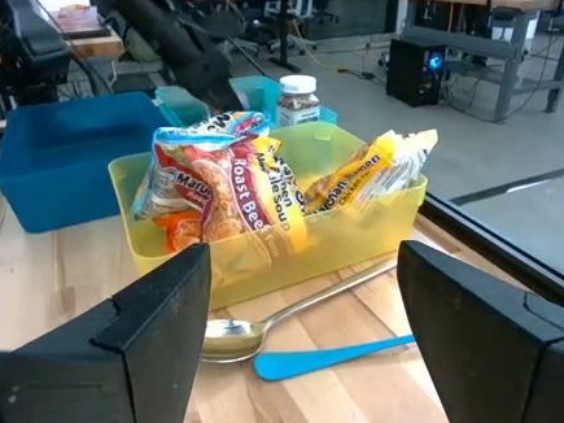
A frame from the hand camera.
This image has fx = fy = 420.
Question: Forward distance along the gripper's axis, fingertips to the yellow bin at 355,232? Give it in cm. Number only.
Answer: 21.9

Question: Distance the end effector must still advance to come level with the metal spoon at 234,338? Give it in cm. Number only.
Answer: 13.5

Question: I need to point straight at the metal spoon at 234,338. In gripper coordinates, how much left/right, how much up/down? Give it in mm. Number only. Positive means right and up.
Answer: [-38, -135]

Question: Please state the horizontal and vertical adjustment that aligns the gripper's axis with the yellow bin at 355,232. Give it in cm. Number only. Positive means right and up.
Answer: [5.6, -9.7]

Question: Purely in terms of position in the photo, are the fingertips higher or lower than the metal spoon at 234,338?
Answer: higher

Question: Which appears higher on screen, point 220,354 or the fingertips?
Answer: the fingertips

